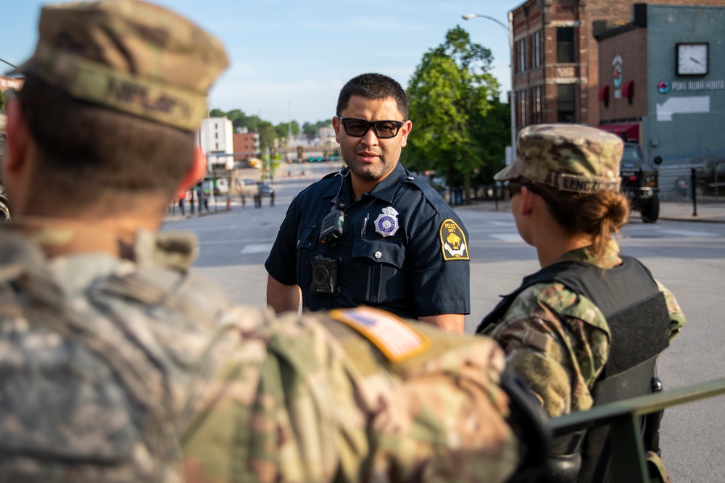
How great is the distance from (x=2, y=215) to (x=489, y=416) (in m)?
5.53

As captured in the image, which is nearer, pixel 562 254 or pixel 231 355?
pixel 231 355

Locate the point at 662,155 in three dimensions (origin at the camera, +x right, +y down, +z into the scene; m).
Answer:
(14.96, -4.31, 38.38)

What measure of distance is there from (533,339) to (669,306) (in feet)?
2.52

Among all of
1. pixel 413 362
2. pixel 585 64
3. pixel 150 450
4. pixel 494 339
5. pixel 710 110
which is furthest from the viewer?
pixel 585 64

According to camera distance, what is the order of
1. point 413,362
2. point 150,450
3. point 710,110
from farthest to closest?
point 710,110 > point 413,362 > point 150,450

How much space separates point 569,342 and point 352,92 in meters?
2.04

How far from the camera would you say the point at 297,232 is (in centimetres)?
380

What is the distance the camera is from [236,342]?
1.22 metres

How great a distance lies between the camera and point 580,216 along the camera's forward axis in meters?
2.38

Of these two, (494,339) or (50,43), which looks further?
(494,339)

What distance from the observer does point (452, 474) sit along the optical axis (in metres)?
1.26

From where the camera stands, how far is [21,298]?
113 centimetres

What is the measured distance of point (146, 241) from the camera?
1.27 meters

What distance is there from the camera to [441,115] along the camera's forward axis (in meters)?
43.8

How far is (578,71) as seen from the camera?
45469 mm

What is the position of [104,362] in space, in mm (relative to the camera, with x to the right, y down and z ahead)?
(-363, 171, 1084)

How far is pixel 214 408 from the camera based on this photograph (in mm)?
1148

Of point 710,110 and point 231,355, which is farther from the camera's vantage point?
point 710,110

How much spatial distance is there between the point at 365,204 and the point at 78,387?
2601 millimetres

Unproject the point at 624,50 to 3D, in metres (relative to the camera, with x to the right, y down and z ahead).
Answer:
(13.68, -9.99, 40.12)

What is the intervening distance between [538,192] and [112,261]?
1574mm

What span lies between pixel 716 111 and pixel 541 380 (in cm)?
4068
